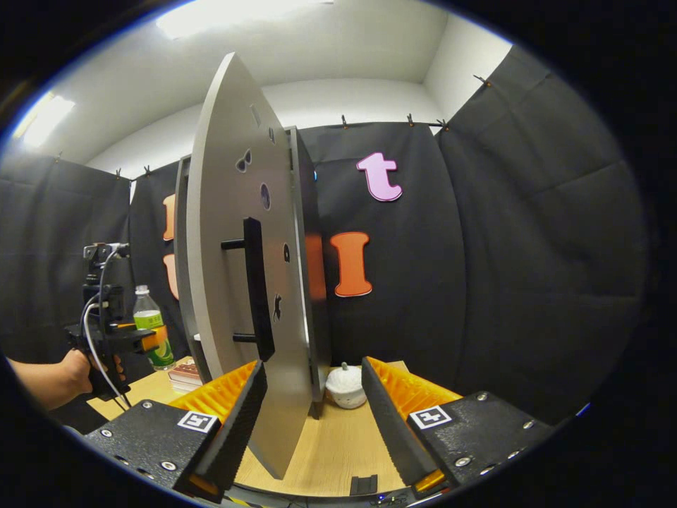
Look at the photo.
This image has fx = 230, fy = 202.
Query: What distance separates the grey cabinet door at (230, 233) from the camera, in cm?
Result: 22.8 centimeters
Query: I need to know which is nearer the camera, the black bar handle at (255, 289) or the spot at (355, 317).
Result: The black bar handle at (255, 289)
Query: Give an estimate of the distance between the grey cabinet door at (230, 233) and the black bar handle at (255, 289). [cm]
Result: 8.1 centimeters
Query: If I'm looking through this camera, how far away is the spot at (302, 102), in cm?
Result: 144.9 centimeters
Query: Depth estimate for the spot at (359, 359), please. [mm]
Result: 1011 millimeters
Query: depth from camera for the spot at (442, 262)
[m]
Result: 1.004 meters
